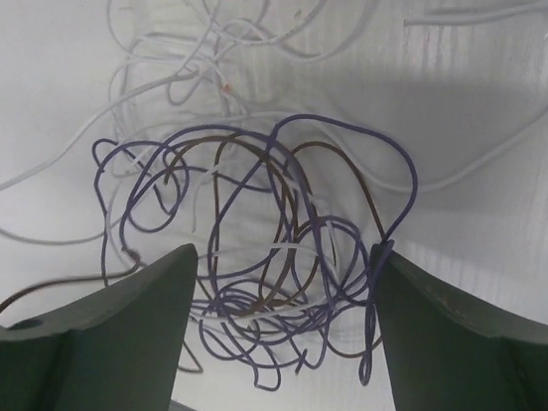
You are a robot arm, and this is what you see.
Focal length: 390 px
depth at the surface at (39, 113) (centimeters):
23.5
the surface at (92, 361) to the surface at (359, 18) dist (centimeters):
13.3
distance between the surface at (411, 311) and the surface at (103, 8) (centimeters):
19.0
